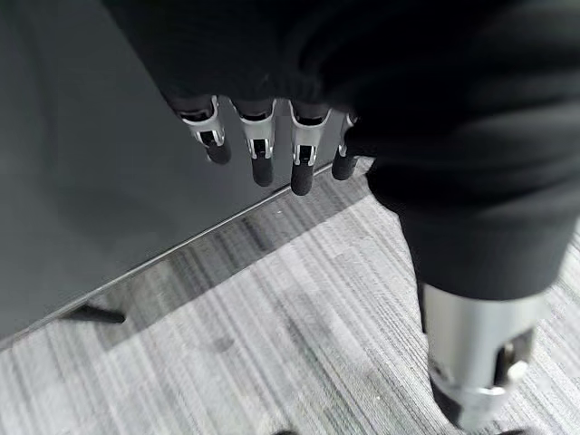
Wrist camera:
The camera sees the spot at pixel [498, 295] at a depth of 6.8 centimeters.
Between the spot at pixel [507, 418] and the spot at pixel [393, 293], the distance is 32.5 centimeters.
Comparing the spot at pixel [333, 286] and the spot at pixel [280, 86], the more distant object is the spot at pixel [333, 286].
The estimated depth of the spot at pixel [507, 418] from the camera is 57.6 centimeters.
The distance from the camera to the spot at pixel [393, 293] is 66.5 centimeters.
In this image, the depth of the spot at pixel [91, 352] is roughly 58.7 centimeters.
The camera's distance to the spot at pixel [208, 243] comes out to 68.9 centimeters.
